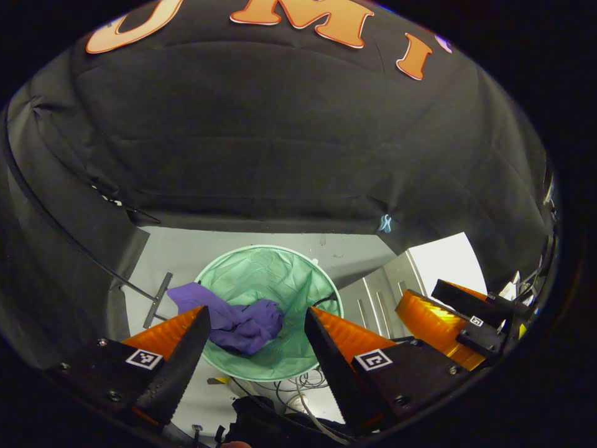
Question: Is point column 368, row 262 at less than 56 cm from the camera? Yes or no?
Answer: no

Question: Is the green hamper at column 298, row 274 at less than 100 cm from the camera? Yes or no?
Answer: yes

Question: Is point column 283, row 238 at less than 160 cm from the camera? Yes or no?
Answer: yes

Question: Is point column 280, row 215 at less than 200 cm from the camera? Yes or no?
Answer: yes

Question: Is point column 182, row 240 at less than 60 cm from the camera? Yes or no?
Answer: no

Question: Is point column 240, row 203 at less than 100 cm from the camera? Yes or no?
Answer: yes

